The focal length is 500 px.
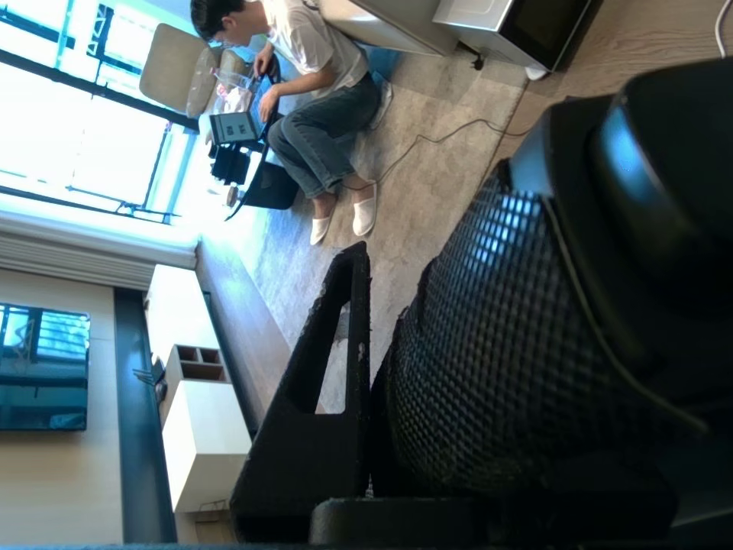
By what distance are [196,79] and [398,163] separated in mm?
2074

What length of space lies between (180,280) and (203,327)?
27.82 inches

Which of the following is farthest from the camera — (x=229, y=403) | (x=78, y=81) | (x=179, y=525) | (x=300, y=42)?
(x=78, y=81)

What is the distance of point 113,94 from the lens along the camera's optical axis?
3980 millimetres

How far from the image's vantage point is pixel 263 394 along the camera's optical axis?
9.086 ft

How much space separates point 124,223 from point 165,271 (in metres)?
0.67

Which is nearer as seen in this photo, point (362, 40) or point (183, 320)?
point (362, 40)

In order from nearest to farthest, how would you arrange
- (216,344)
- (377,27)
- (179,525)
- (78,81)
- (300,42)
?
(377,27) → (300,42) → (179,525) → (216,344) → (78,81)

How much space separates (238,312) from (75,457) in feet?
4.15

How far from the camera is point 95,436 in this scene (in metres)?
2.76

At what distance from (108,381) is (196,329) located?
0.63 metres

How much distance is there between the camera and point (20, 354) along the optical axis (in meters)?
3.03

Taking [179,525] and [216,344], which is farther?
[216,344]

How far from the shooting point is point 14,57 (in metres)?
3.65

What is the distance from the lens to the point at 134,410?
306.5 cm

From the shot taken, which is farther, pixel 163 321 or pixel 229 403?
pixel 163 321

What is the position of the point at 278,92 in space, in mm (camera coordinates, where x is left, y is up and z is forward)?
(387, 800, 2178)

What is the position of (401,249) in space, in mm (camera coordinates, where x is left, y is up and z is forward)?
(-144, 106, 2050)

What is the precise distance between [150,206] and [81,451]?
2.64m

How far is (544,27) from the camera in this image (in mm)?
1462

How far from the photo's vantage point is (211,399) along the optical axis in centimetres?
282.2

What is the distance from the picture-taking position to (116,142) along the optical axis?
4.30 meters

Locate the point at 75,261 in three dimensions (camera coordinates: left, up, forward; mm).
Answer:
(2347, 107, 4006)
